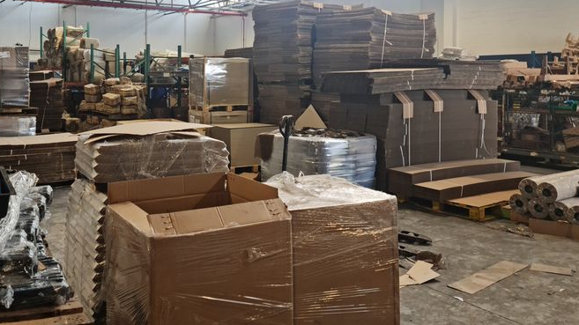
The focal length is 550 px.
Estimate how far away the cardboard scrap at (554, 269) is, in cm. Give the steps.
Endpoints: (529, 266), (573, 273)
Actual span ≈ 35.7 cm
Apparent span = √((573 - 529)² + (273 - 266)²) = 45 px
Depth = focal length · actual span / apparent span = 550 · 35.7 / 45 = 436.3 cm
